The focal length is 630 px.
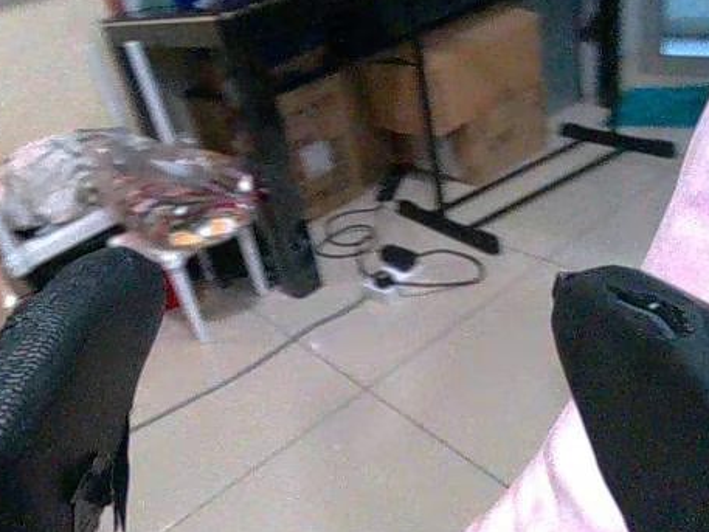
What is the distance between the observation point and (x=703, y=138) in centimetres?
29.3

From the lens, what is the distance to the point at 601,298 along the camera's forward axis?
0.304ft

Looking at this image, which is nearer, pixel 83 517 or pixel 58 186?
pixel 83 517

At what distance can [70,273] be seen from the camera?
85 millimetres

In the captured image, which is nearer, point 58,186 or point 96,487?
point 96,487

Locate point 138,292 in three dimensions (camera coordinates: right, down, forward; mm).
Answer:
(-30, 4, 88)

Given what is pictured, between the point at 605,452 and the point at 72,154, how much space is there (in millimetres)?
1597

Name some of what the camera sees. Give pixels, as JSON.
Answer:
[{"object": "black table stand cardboard boxes", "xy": [472, 101]}]

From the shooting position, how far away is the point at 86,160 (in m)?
1.46

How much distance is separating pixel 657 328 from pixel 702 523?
0.02 metres

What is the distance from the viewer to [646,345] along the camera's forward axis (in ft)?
0.27

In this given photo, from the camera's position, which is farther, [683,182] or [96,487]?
[683,182]

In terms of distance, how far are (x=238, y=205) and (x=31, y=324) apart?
128.4cm

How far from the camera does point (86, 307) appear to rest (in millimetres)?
73

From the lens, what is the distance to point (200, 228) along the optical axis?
130.1cm

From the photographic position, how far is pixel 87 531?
0.07 metres

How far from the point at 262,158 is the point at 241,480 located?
0.65m

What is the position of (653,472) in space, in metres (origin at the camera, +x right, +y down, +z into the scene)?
(0.036, 0.025, 0.082)
